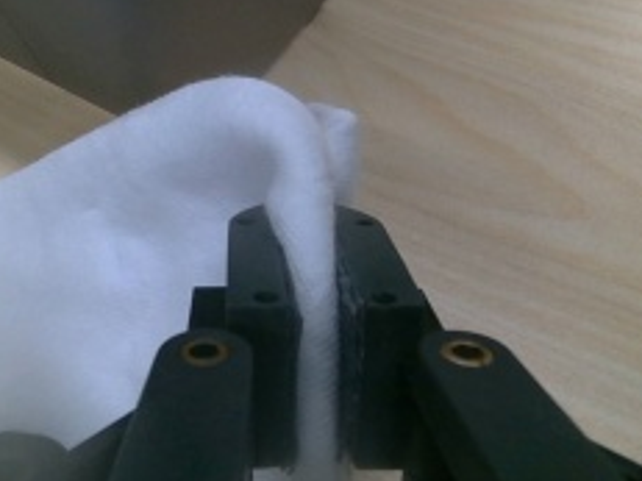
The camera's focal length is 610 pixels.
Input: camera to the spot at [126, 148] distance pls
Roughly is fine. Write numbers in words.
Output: One hundred thirty millimetres.
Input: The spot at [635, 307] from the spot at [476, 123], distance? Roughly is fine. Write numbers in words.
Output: Sixty-two millimetres.
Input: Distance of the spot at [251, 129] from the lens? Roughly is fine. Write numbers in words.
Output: One hundred eight millimetres.
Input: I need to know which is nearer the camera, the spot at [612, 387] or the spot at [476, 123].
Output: The spot at [612, 387].
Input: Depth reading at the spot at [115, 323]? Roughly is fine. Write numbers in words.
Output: One hundred thirty-eight millimetres.
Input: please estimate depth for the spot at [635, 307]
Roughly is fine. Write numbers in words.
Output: One hundred fifty-two millimetres.
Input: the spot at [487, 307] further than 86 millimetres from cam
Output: Yes.
